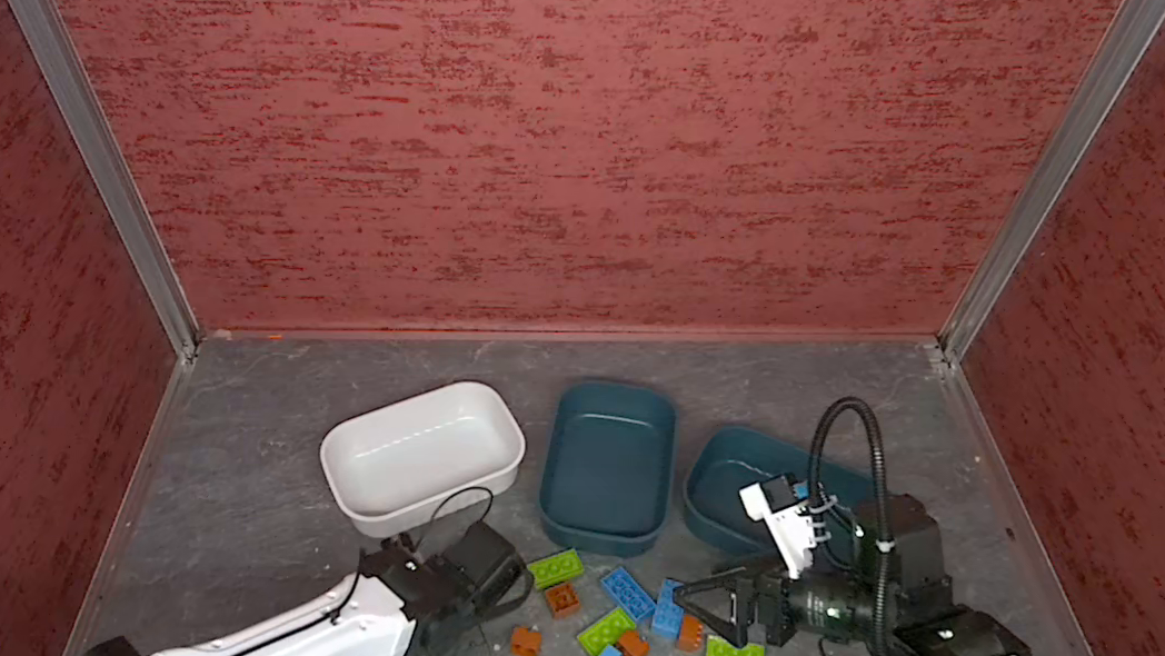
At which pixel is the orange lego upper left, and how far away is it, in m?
(563, 599), 0.957 m
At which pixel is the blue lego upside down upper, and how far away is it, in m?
(640, 604), 0.946 m
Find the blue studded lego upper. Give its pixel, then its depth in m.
(665, 623), 0.929 m
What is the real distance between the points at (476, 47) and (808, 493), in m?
0.619
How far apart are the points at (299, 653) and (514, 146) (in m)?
0.718
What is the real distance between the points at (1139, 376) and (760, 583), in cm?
56.4
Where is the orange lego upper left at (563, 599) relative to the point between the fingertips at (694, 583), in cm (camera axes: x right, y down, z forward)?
-12.4, 5.4, 16.4
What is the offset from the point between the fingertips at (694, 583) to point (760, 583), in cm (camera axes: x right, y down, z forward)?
4.1, -1.8, -8.8
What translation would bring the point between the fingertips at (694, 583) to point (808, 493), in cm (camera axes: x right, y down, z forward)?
8.7, -9.6, -7.6
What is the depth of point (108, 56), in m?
0.948
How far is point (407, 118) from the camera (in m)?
0.994
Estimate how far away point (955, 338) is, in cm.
126.8
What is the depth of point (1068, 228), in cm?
104.1
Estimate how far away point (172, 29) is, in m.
0.921
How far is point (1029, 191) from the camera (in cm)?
107.1
